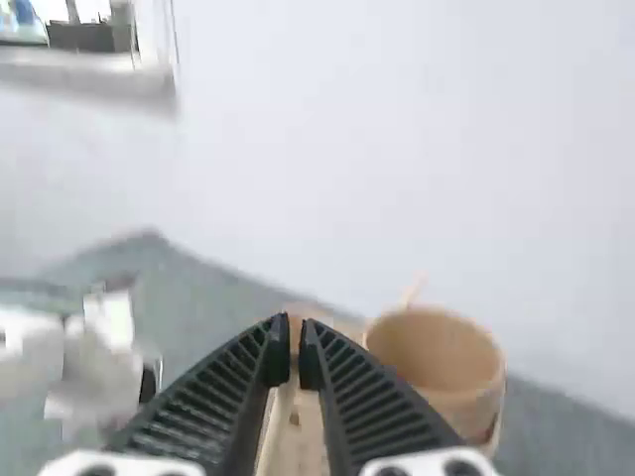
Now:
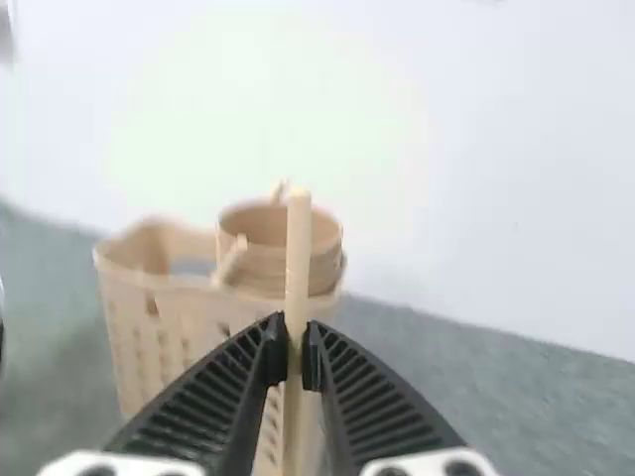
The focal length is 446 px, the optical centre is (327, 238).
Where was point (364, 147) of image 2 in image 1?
[517, 218]
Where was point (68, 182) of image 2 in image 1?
[221, 228]
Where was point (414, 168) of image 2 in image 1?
[577, 245]
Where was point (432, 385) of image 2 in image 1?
out of view
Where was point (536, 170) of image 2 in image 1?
out of view
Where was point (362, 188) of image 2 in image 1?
[512, 261]
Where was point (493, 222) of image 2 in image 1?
out of view
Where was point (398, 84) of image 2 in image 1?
[564, 155]
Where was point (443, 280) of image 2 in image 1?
[605, 371]
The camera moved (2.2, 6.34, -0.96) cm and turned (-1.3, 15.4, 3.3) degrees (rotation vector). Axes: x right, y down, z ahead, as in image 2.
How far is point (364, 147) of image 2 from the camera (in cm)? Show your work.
In image 1: (517, 218)
Lens distortion: small
Corrected for the turn = (517, 218) rotated by (1.3, -15.4, -3.3) degrees = (386, 203)
Disparity in y = 203 - 147 = 56 px
Pixels from centre = 203 - 238 = -35 px
Depth = (focal length · move down - pixels from centre · move ahead) / disparity = (446 · 6.34 - (-35) · (-0.96)) / 56 = (2827.64 - 33.6) / 56 = 2794.04 / 56 = 49.9 cm
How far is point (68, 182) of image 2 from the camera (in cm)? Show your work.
In image 1: (221, 228)
Lens distortion: small
Corrected for the turn = (221, 228) rotated by (1.3, -15.4, -3.3) degrees = (81, 227)
Disparity in y = 227 - 182 = 45 px
Pixels from centre = 227 - 238 = -11 px
Depth = (focal length · move down - pixels from centre · move ahead) / disparity = (446 · 6.34 - (-11) · (-0.96)) / 45 = (2827.64 - 10.56) / 45 = 2817.08 / 45 = 62.6 cm
